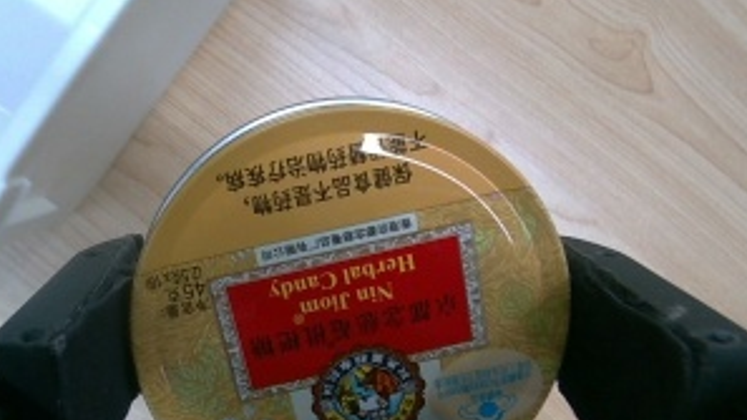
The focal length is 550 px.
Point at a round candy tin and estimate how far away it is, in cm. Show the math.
Location: (353, 292)
Edges: (134, 310), (567, 310)
Apparent span = 567 - 134 = 433 px
True span ~ 6.6 cm
Distance = focal length * true span / apparent span = 550 * 6.6 / 433 = 8.4 cm
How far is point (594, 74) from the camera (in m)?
0.243
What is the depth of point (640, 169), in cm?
25.1
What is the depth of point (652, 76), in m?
0.246
